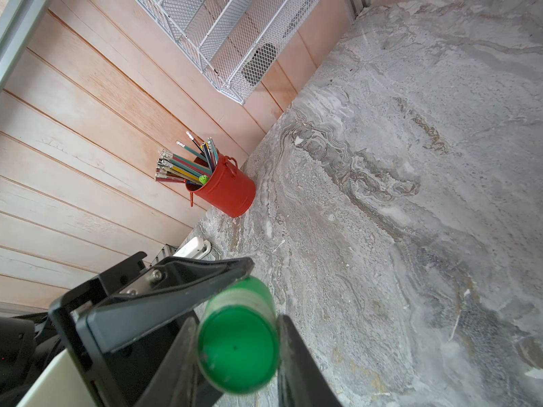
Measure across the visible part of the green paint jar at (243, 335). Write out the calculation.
Actual size ~ 2.8 cm
Edges: (198, 335), (278, 335)
Size in the image = 278 - 198 = 80 px
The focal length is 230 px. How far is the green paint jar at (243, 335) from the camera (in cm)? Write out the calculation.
Depth = focal length * actual size / size in the image = 230 * 2.8 / 80 = 8.1 cm
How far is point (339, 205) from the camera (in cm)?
34.7
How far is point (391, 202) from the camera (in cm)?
29.9
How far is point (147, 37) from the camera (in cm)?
42.6
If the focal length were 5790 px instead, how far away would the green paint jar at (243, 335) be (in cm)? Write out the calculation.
Depth = focal length * actual size / size in the image = 5790 * 2.8 / 80 = 202.6 cm
